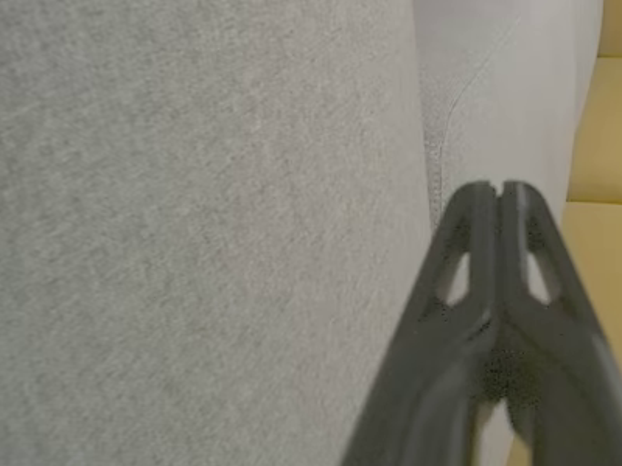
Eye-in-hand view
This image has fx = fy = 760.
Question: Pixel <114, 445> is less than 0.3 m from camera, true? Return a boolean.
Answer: true

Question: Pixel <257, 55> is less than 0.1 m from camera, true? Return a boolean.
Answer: false

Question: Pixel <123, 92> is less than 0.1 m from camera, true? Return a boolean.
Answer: false

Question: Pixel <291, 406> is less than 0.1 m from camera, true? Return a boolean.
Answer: false

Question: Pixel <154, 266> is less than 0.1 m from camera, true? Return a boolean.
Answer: false

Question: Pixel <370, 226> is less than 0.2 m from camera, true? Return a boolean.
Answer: false

